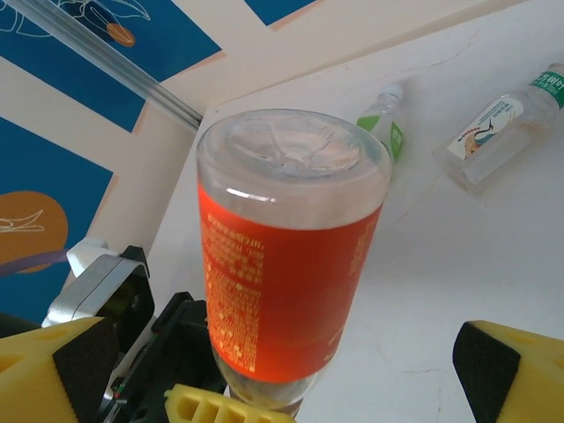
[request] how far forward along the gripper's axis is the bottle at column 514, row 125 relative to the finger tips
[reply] 27.8 centimetres
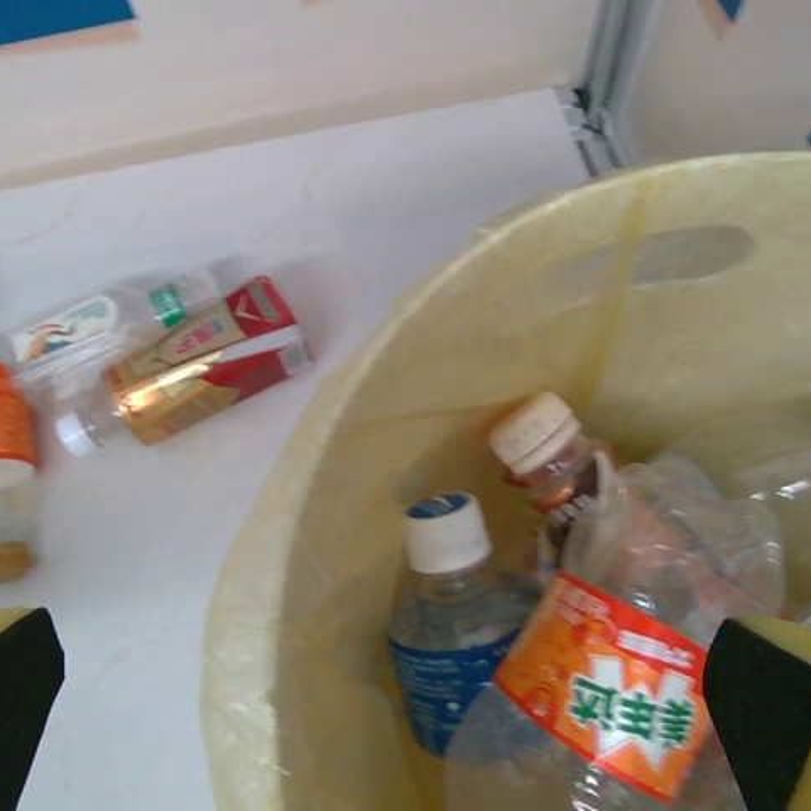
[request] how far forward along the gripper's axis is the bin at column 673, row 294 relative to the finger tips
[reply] 15.4 centimetres
